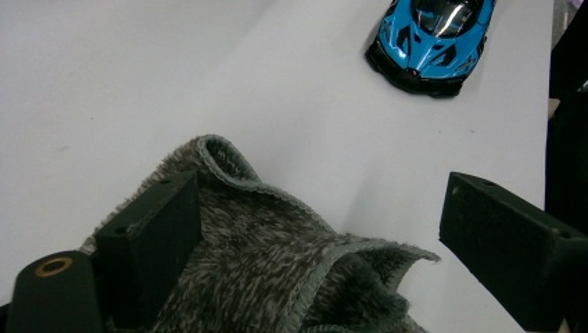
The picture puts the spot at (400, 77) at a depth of nineteen centimetres.
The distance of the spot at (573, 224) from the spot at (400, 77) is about nineteen centimetres.
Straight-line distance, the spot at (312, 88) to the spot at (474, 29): eleven centimetres.
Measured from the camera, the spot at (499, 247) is seven centimetres away.
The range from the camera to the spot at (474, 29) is nineteen centimetres.
